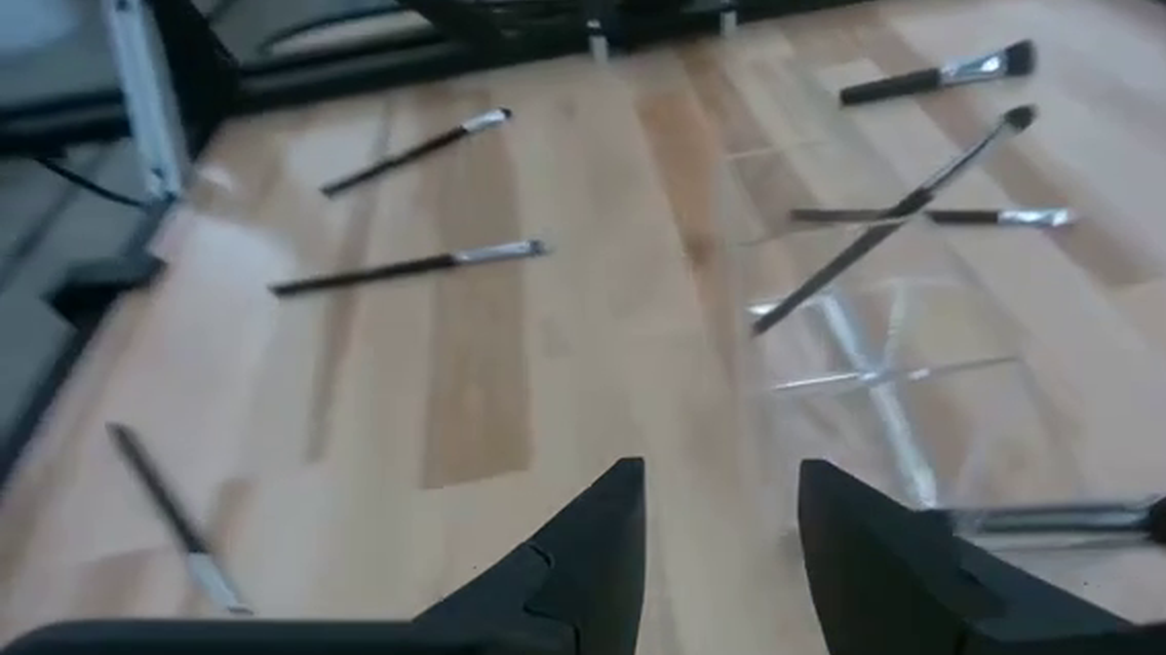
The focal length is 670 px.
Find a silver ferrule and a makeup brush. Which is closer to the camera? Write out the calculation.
Silver ferrule: pixel (208, 575), depth ≈ 24.9 cm
Makeup brush: pixel (1011, 62), depth ≈ 43.8 cm
Compare the depths: 24.9 < 43.8
Answer: silver ferrule
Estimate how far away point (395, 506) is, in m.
0.262
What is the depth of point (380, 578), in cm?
24.1
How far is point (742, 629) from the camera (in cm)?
21.5
